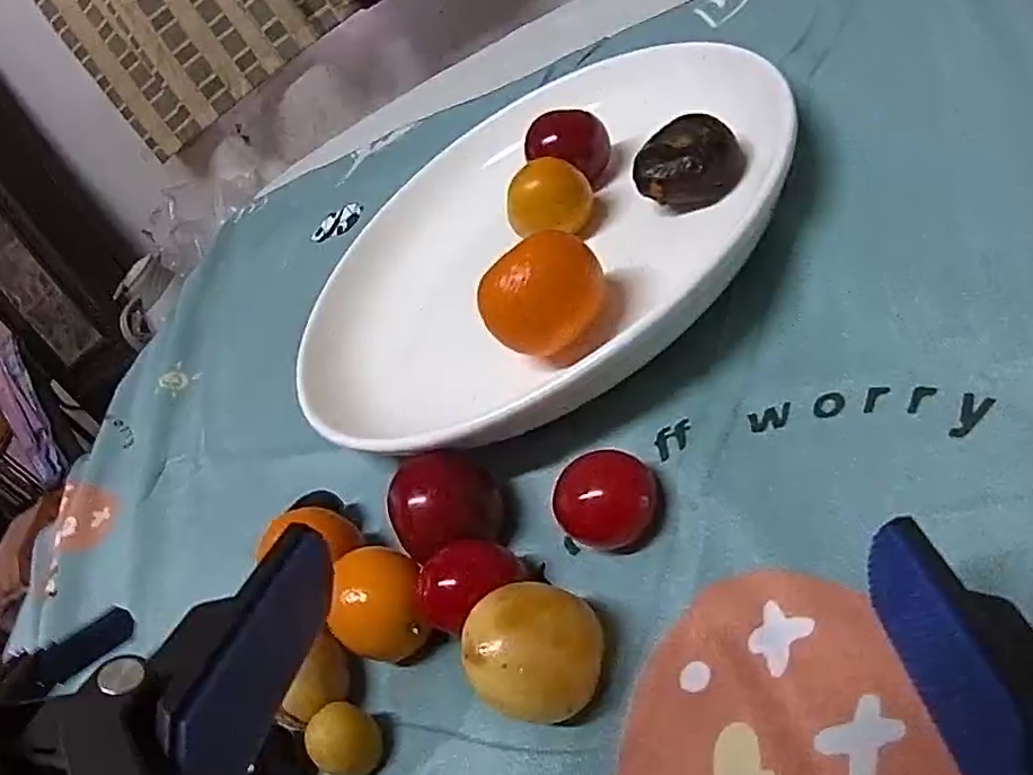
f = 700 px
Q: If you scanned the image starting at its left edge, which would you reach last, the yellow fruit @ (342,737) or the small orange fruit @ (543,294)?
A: The small orange fruit
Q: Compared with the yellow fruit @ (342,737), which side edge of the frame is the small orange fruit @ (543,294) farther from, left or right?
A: Left
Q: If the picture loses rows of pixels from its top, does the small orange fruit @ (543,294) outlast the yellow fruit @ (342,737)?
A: No
